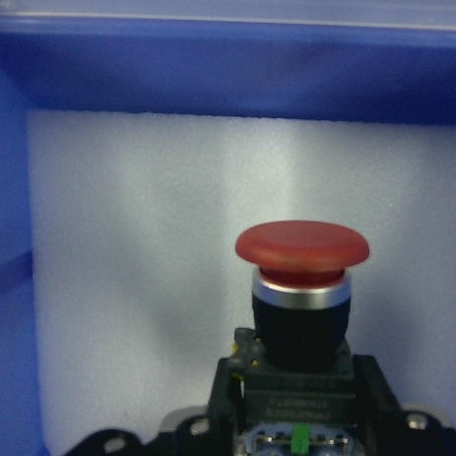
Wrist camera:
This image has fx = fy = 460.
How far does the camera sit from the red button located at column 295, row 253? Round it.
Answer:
13cm
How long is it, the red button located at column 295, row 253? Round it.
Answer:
4cm
